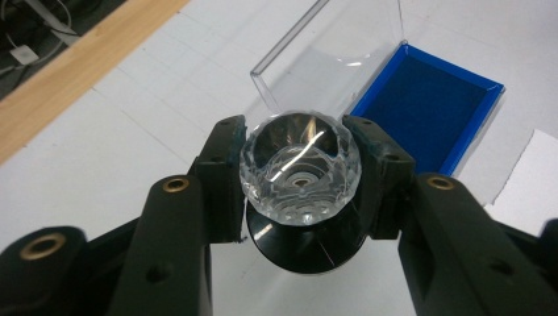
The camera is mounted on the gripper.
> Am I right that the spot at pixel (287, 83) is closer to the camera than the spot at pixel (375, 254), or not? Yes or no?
No.
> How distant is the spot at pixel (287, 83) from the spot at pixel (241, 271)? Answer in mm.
Best guess: 159 millimetres.
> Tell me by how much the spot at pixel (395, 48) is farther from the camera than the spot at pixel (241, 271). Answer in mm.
The spot at pixel (395, 48) sits 42 millimetres further back.
